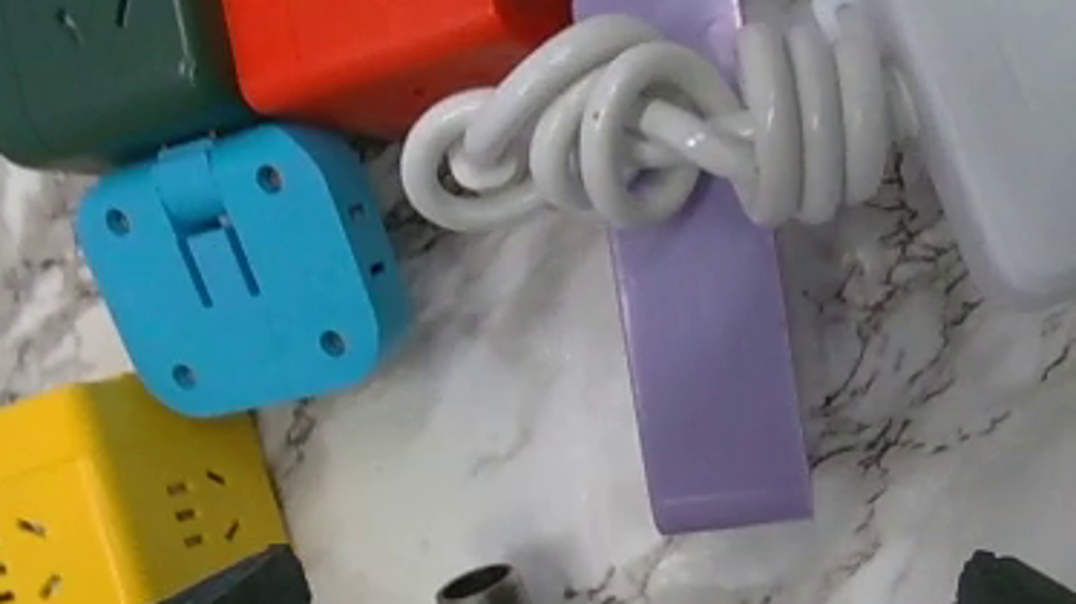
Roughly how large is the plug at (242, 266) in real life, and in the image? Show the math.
True span: about 5.7 cm
Opposite edges: (202, 142), (286, 400)
Span in the image = sqrt((286 - 202)^2 + (400 - 142)^2) = 271 px
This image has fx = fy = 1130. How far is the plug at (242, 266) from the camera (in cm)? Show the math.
Distance = focal length * true span / span in the image = 1130 * 5.7 / 271 = 23.8 cm
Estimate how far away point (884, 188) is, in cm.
24.8
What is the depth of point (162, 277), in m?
0.245
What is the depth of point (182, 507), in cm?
26.3
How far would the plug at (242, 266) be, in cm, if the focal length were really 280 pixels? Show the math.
Distance = focal length * true span / span in the image = 280 * 5.7 / 271 = 5.9 cm
